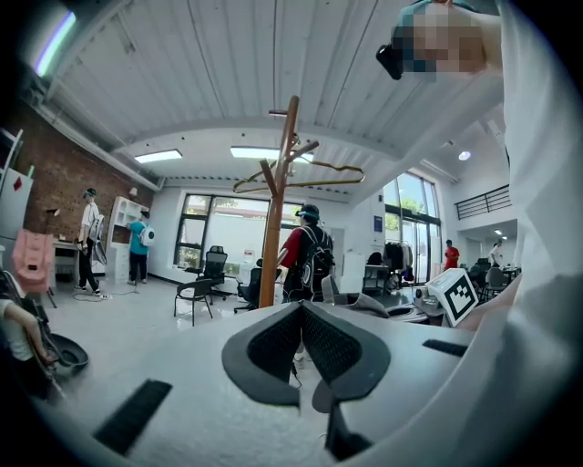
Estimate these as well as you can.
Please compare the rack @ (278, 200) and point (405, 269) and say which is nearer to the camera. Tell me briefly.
Of the rack @ (278, 200) and point (405, 269), nearest the camera position is the rack @ (278, 200).

